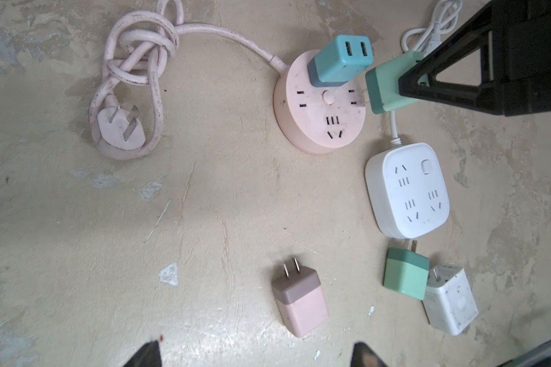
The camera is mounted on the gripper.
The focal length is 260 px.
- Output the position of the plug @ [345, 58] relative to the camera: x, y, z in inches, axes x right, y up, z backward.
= (3.0, 4.0, -8.7)
